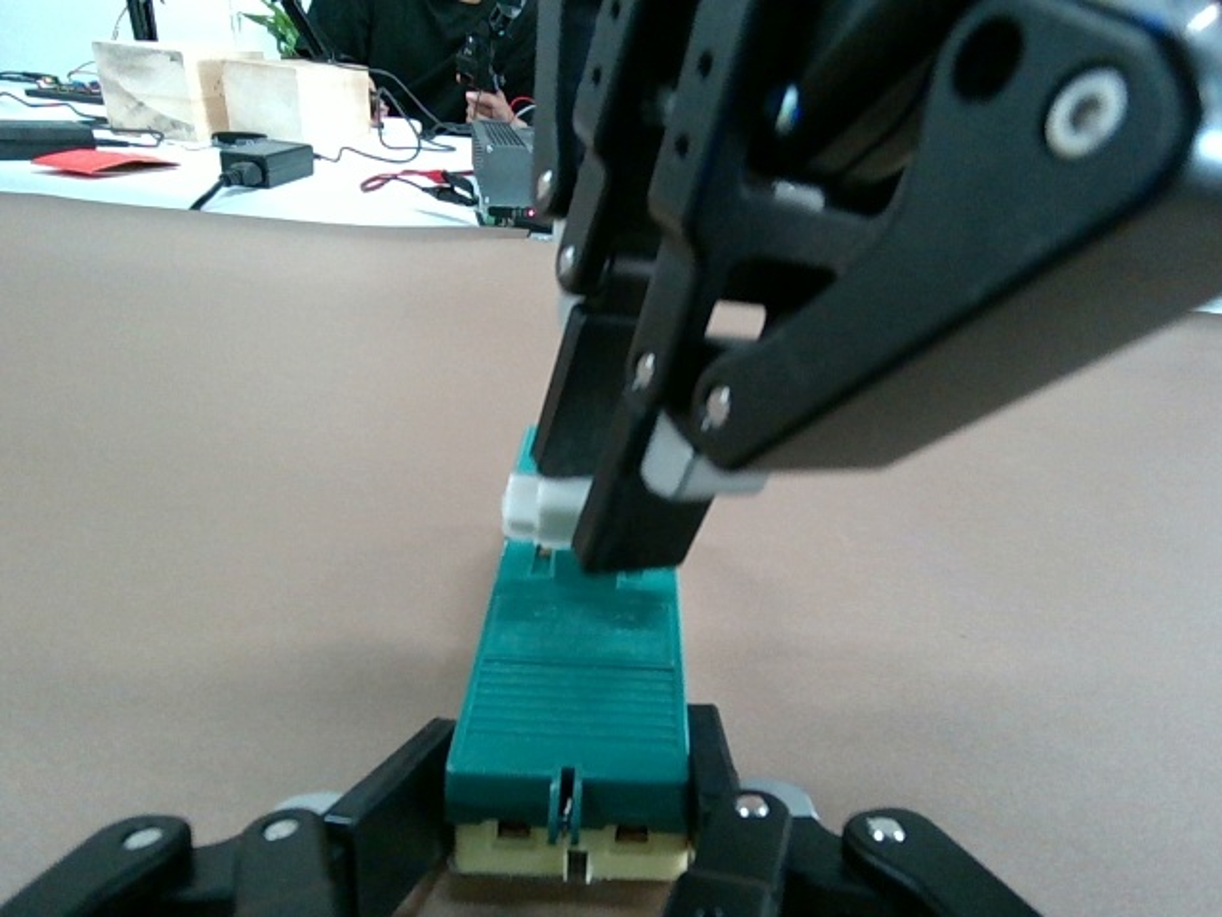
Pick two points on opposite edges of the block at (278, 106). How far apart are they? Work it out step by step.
Physical size ≈ 17.5 cm
Edges: (228, 106), (369, 106)
Size in pixels = 369 - 228 = 141 px
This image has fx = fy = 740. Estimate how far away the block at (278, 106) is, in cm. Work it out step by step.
Depth = focal length · physical size / size in pixels = 740 · 17.5 / 141 = 91.8 cm
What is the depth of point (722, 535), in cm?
24.3
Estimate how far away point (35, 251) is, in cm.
43.9
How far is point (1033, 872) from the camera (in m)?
0.15
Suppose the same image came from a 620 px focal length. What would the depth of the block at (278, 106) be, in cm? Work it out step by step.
Depth = focal length · physical size / size in pixels = 620 · 17.5 / 141 = 77.0 cm
